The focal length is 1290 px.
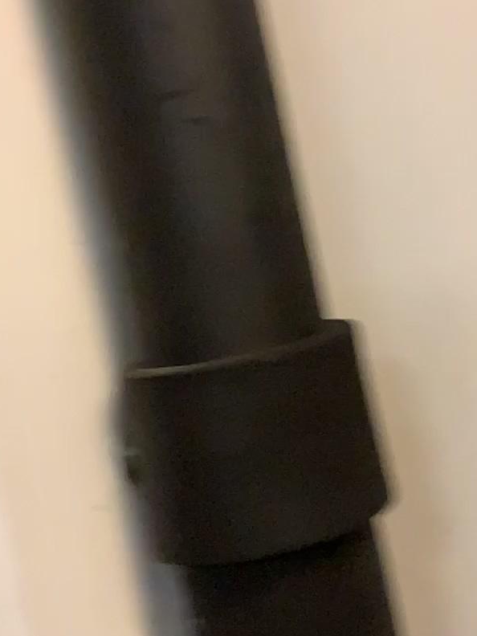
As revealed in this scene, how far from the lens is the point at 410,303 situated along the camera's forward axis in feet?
3.85

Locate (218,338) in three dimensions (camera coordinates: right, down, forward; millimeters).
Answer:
(-15, 15, 938)

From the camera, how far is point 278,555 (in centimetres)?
95

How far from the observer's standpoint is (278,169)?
0.96 m

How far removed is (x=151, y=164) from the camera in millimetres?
927

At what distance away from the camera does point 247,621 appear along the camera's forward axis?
3.16ft

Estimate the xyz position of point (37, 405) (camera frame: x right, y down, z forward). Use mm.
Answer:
(-149, 65, 962)

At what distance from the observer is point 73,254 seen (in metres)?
1.02

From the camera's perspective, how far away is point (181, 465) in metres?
0.94

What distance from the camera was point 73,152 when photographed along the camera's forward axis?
3.30 ft

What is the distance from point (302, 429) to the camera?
934mm
